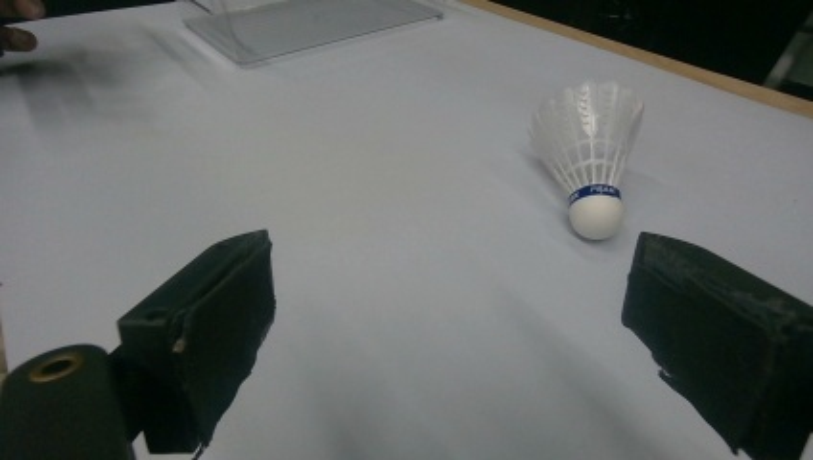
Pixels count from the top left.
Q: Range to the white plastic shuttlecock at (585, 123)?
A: 8.6in
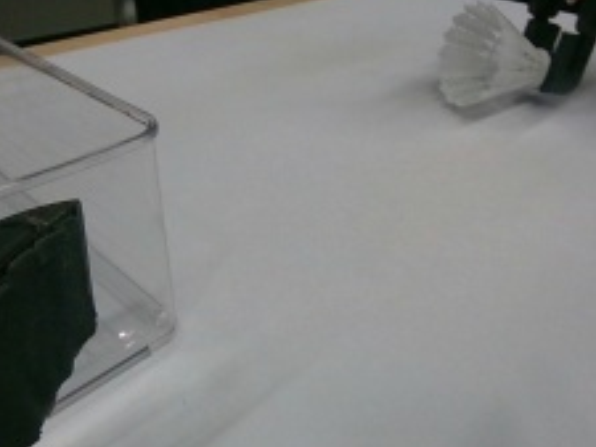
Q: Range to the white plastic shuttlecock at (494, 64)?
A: 14.0in
